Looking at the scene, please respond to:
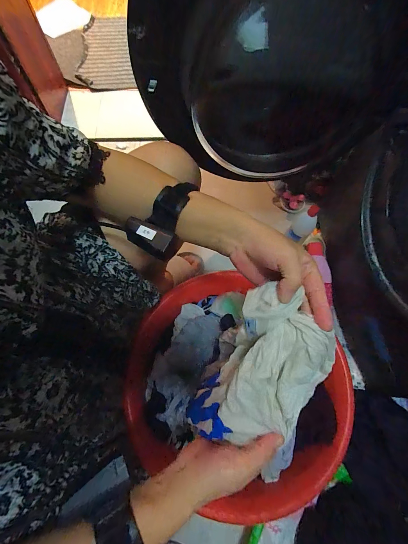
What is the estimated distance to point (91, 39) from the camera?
48.60 inches

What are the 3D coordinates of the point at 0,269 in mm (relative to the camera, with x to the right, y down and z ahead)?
(-166, -2, 207)

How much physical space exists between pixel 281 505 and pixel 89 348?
0.479m

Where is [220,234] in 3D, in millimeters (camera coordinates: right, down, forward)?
(20, -46, 311)

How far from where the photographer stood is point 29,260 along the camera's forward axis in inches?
9.08

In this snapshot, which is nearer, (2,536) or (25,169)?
(25,169)

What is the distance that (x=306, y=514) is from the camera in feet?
1.839

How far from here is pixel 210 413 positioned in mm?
328

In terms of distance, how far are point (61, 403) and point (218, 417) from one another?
0.185 metres

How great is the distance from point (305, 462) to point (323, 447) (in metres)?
0.050

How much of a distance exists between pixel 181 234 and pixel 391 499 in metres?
0.755

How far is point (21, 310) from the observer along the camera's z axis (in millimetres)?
220

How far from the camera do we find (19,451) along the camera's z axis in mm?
266

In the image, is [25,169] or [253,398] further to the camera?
[253,398]

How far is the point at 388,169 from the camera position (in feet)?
1.861

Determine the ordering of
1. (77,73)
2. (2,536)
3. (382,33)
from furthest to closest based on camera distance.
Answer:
(77,73) > (382,33) > (2,536)

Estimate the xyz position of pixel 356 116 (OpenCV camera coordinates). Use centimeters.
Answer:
(33.0, -33.6, 54.9)

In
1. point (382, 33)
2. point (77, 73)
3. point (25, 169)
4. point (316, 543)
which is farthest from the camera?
point (77, 73)

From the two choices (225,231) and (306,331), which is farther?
(225,231)

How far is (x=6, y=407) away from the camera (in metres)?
0.249

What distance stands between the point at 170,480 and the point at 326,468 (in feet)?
1.284

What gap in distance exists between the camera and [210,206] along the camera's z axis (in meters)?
0.318

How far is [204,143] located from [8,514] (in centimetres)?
56.1
